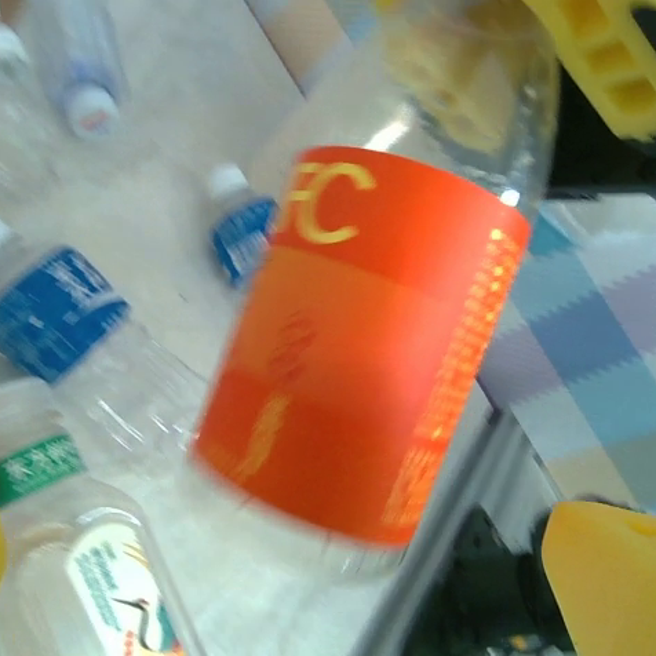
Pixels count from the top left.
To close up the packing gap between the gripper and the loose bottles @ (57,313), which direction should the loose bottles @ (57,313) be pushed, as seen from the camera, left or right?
right
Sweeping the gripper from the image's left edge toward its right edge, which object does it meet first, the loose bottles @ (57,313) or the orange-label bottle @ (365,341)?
the loose bottles
